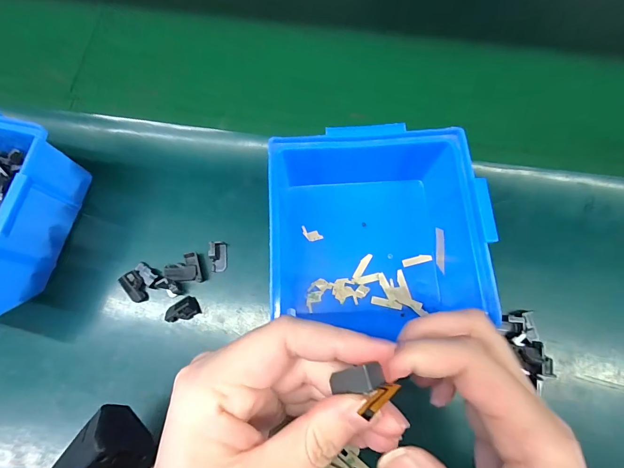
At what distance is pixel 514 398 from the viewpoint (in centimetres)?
12.9

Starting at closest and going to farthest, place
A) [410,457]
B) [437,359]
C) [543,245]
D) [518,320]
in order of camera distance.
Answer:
[410,457] → [437,359] → [518,320] → [543,245]

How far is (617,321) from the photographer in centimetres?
24.5

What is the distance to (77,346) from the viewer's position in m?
0.246

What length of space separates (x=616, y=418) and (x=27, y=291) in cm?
40.1

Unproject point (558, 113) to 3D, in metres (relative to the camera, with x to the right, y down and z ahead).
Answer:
(0.257, -0.126, 0.359)

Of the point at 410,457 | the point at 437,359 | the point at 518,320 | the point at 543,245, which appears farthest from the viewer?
the point at 543,245

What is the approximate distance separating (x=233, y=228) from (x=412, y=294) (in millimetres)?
142

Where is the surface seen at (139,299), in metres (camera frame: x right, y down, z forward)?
(-0.124, 0.047, 0.247)

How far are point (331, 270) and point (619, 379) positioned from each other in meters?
0.207

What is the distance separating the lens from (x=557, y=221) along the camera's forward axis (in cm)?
26.3

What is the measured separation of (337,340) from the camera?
135mm

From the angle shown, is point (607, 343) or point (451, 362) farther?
point (607, 343)

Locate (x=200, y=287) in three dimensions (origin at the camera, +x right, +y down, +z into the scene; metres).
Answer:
(-0.082, 0.039, 0.255)

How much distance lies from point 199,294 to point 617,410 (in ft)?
0.961

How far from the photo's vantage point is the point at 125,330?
0.806 ft

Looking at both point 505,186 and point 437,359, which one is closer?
point 437,359

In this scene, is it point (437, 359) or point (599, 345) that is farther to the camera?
point (599, 345)

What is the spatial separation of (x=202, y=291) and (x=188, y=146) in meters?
0.116

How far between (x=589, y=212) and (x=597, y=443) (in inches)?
6.28

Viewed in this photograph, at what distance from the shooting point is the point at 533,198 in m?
0.270

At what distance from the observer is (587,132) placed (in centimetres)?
33.3

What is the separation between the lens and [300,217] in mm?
260
